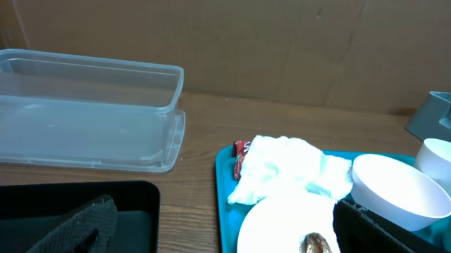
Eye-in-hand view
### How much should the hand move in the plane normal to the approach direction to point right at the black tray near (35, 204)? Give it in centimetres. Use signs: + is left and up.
+21, -11

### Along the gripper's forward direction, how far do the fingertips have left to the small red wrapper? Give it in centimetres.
23

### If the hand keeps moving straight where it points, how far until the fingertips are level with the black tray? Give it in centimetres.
12

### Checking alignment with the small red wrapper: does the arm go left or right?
right

